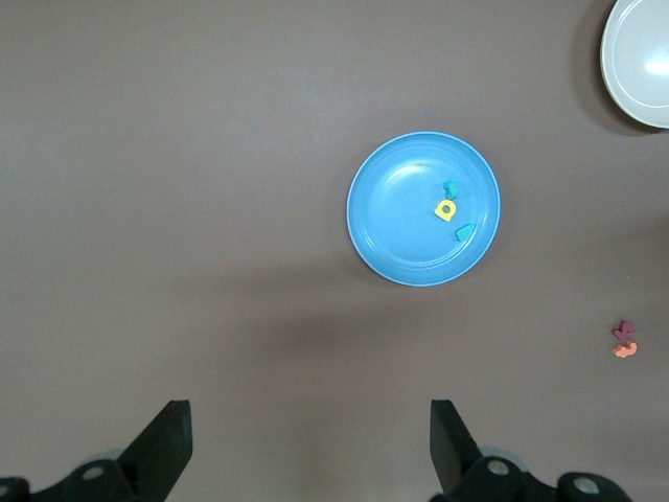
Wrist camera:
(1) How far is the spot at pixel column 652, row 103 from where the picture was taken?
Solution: About 0.513 m
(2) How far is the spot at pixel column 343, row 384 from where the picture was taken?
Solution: About 0.583 m
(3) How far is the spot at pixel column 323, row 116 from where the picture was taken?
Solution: About 0.513 m
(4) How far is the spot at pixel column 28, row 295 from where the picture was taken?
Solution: About 0.546 m
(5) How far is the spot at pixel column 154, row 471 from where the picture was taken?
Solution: About 0.120 m
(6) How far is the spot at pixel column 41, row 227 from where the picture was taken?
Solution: About 0.530 m
